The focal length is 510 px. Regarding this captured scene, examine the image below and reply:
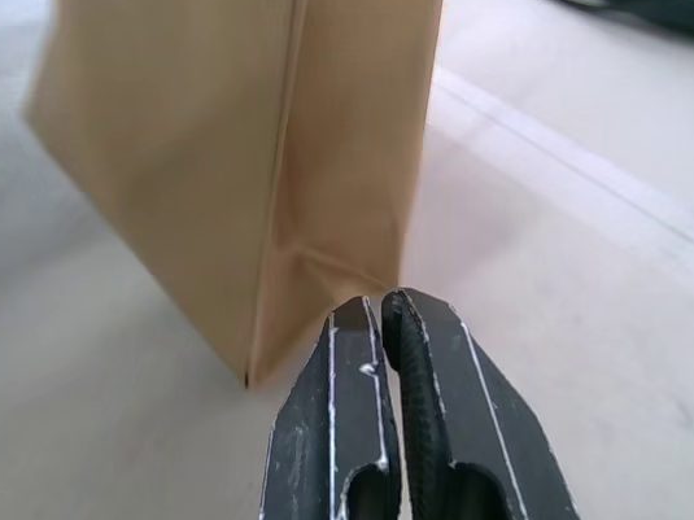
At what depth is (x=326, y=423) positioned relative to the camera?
0.063 m

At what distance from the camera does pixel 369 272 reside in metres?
0.157

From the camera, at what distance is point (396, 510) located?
6.3cm

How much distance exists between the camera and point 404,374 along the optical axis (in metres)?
0.081

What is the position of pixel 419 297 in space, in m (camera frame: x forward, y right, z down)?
(0.087, 0.012, 0.006)

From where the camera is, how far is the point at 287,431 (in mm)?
65

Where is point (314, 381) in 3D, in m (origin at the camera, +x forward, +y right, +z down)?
(0.071, -0.004, 0.017)

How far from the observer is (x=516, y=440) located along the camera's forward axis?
6.3 cm

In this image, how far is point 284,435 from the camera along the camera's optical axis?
64mm

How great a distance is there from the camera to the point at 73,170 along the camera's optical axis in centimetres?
18.6

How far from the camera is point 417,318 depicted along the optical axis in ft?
0.264
